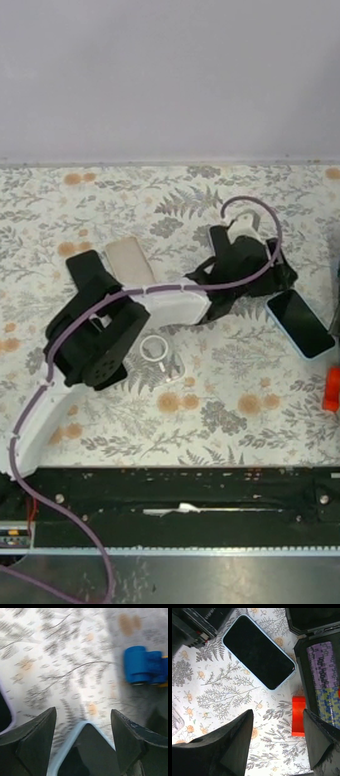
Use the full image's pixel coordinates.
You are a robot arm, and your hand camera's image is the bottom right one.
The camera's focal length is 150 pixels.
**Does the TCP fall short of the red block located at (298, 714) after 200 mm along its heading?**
No.

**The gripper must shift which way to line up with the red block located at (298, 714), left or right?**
Easy: right.

